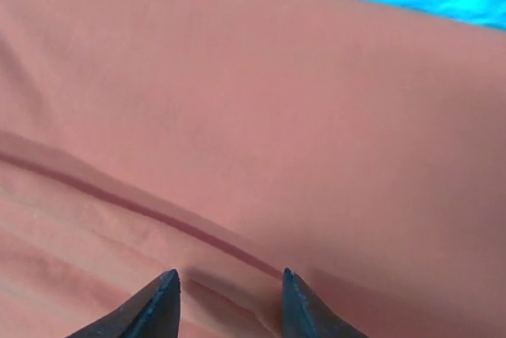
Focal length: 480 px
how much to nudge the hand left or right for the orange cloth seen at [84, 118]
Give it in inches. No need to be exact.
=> 2in left
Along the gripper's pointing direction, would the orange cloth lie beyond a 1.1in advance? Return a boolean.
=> true
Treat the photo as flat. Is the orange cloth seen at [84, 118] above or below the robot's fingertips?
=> above
